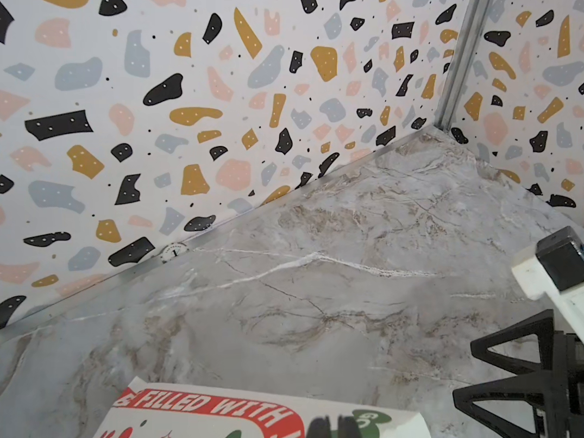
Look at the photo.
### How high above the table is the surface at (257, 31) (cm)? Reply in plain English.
Its height is 23.9cm.

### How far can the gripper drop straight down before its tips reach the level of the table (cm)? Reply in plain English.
The tips are 32.1cm up.

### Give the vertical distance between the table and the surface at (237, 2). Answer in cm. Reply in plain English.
Its height is 27.2cm.

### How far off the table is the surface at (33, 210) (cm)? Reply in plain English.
Its height is 11.6cm.

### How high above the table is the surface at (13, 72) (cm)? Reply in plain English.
Its height is 25.0cm.

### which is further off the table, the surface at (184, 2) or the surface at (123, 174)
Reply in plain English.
It's the surface at (184, 2).

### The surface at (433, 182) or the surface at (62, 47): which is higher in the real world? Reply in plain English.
It's the surface at (62, 47).

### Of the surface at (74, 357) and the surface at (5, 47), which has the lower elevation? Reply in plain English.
It's the surface at (74, 357).

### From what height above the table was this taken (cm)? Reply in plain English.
The camera is at 42.5cm.

